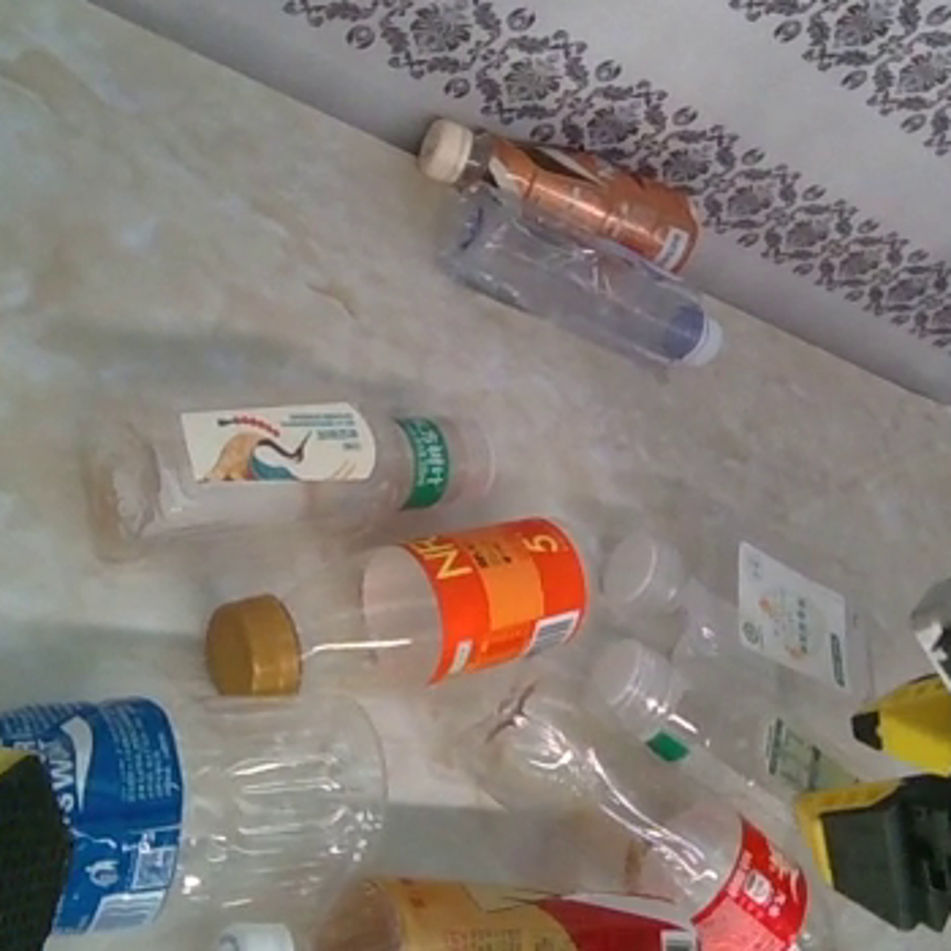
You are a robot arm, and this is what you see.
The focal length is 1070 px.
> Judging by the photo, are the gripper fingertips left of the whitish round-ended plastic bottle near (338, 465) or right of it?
right
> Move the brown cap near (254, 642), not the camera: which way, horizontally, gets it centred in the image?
right
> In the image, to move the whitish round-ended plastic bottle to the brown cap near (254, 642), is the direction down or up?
down
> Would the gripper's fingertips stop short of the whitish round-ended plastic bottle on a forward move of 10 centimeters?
Yes.
